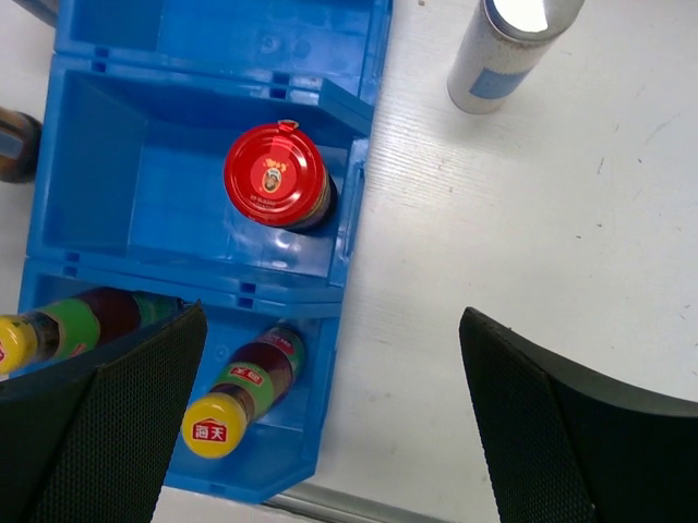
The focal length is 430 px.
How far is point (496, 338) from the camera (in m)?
0.113
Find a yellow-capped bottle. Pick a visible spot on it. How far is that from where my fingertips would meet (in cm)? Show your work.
Where the fingertips would meet: pixel (331, 315), depth ≈ 14.9 cm
Yellow-capped bottle: pixel (260, 373), depth ≈ 28.5 cm
Ahead = object depth - fingertip depth = 28.5 - 14.9 = 13.6 cm
Right of the fingertips ≈ -5.3 cm
Down from the fingertips ≈ 5.4 cm
Straight-line distance = sqrt(ahead^2 + right^2 + down^2) = sqrt(13.6^2 + (-5.3)^2 + 5.4^2) = 15.6 cm
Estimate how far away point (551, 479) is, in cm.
8.3
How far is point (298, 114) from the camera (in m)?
0.328
